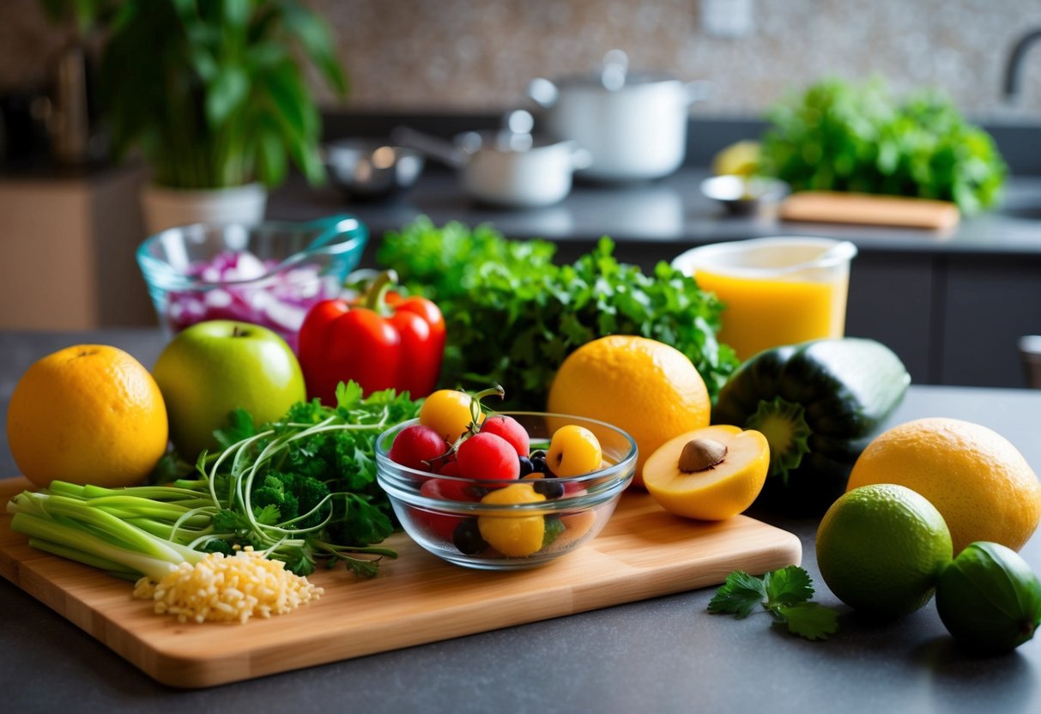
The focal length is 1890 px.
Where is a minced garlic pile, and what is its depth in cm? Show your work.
Location: (229, 589)
Endpoints: (133, 593), (318, 587)
Apparent size = √((318 − 133)² + (593 − 587)²) = 185 px
Physical size ≈ 9.5 cm
Depth = focal length × physical size / apparent size = 1890 × 9.5 / 185 = 97.1 cm
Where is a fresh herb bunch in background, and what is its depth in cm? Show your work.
Location: (546, 305)
Endpoints: (377, 258), (733, 352)
Apparent size = √((733 − 377)² + (352 − 258)²) = 368 px
Physical size ≈ 24.1 cm
Depth = focal length × physical size / apparent size = 1890 × 24.1 / 368 = 123.8 cm
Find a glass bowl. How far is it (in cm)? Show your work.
Location: (480, 517)
Endpoints: (396, 514), (630, 481)
Apparent size = √((630 − 396)² + (514 − 481)²) = 236 px
Physical size ≈ 12.5 cm
Depth = focal length × physical size / apparent size = 1890 × 12.5 / 236 = 100.1 cm
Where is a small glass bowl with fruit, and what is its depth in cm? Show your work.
Location: (501, 481)
Endpoints: (376, 473), (626, 485)
Apparent size = √((626 − 376)² + (485 − 473)²) = 250 px
Physical size ≈ 13.3 cm
Depth = focal length × physical size / apparent size = 1890 × 13.3 / 250 = 100.5 cm
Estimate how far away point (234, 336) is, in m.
1.16
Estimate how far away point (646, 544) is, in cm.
105.1
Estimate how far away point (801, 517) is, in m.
1.13
